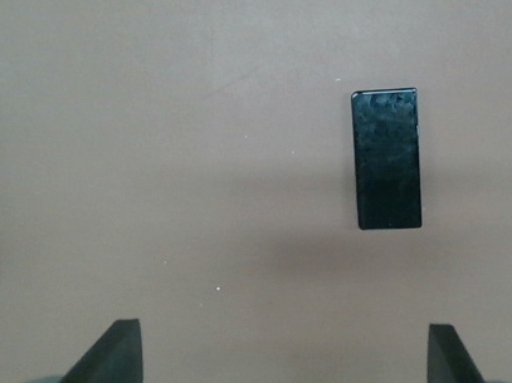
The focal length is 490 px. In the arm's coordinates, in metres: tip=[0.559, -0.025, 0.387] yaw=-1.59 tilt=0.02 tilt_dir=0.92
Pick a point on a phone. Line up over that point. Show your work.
Phone: at (384, 114)
Spot straight below the gripper: (313, 174)
Offset right in the picture: about 0.078 m
Offset up in the picture: about 0.066 m
Picture right, in the arm's axes = (cos(yaw), sin(yaw)) = (cos(-1.59), sin(-1.59)) = (-0.019, -1.000)
Picture up, in the arm's axes = (-sin(yaw), cos(yaw)) = (1.000, -0.019)
Move = offset right * picture right + offset up * picture up = 0.078 * (-0.019, -1.000) + 0.066 * (1.000, -0.019) = (0.065, -0.079) m
New position = tip + move = (0.559, -0.025) + (0.065, -0.079) = (0.624, -0.104) m
Distance to move = sqrt(0.065^2 + (-0.079)^2) = 0.102 m
Lined up to begin with (within 0.02 m)? 0.102 >= 0.02, so no
